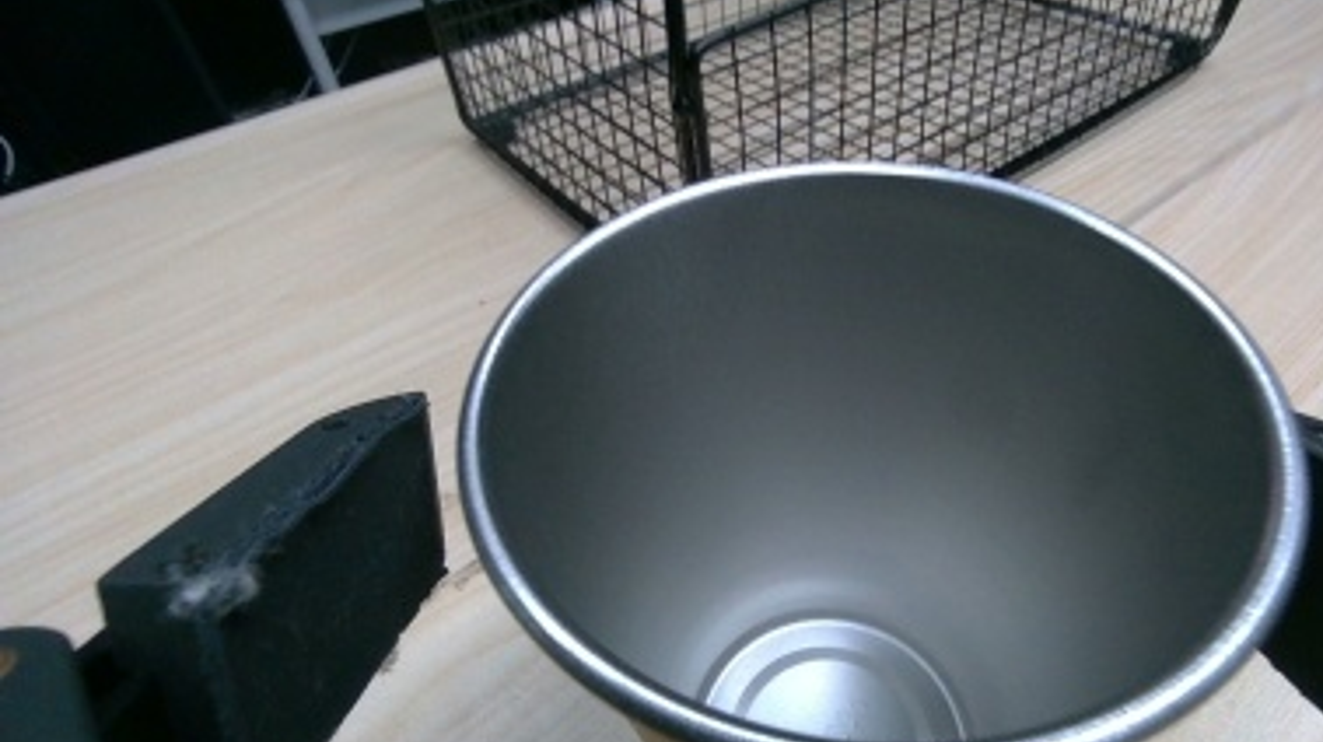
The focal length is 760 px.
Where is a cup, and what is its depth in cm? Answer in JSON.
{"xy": [887, 474], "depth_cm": 13.0}
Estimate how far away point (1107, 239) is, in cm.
9.1
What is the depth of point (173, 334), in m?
0.275
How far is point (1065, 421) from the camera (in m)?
0.101
